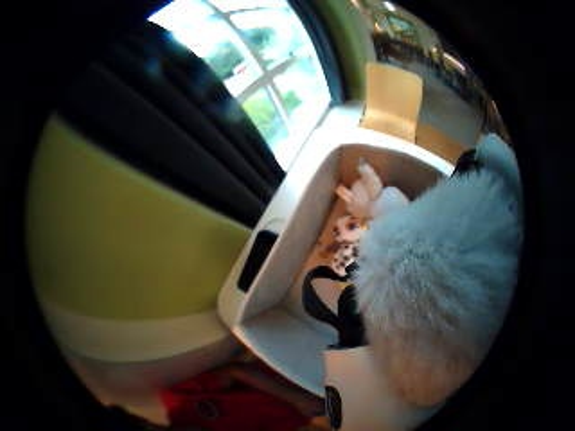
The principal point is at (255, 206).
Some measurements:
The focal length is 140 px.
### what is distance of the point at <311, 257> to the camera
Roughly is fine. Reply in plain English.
Along the camera's viewing axis, the point at <311, 257> is 310 mm out.

